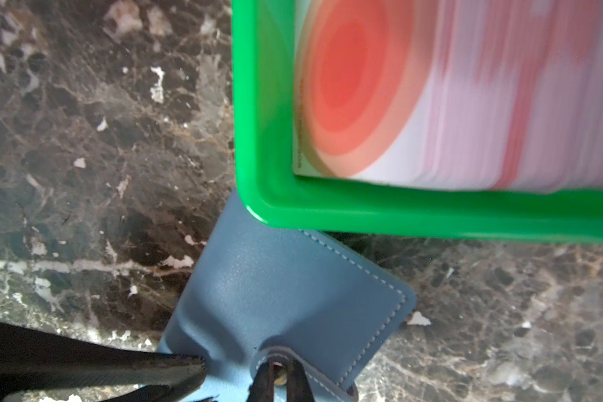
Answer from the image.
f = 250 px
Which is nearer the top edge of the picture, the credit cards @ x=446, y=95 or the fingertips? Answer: the credit cards @ x=446, y=95
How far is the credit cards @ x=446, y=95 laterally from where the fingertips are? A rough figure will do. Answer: right: 0.03 m
